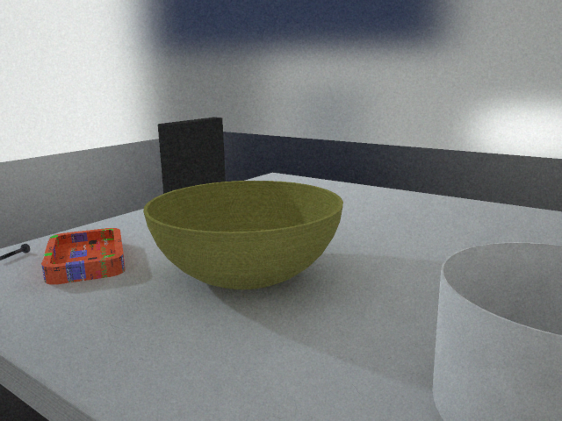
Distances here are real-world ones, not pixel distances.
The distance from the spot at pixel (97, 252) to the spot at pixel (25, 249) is 8.3 centimetres.
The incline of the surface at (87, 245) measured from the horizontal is 1°.
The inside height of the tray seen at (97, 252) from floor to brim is 1.0 centimetres.
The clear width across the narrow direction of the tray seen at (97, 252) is 5.5 centimetres.
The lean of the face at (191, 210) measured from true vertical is 20°.
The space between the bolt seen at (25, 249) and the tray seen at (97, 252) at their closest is 2.2 centimetres.
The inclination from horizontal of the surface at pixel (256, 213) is 59°.
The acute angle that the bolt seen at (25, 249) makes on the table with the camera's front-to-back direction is 21°.
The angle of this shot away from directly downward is 74°.
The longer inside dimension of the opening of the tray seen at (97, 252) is 8.5 centimetres.
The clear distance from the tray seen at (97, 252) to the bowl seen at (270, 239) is 4.2 centimetres.
